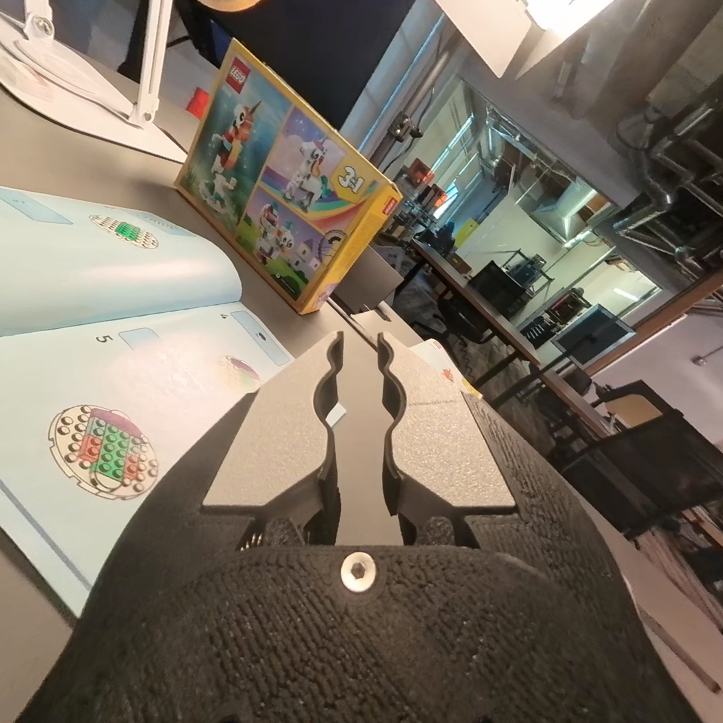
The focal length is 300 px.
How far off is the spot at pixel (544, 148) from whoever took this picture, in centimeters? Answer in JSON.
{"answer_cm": 395.6}

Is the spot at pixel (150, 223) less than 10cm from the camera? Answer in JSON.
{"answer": false}

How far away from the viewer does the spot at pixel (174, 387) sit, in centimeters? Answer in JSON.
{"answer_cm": 16.0}

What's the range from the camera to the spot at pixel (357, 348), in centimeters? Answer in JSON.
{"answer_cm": 33.2}

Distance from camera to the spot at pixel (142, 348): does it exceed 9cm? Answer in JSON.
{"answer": true}

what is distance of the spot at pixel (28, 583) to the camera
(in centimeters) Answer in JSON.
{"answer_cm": 9.0}

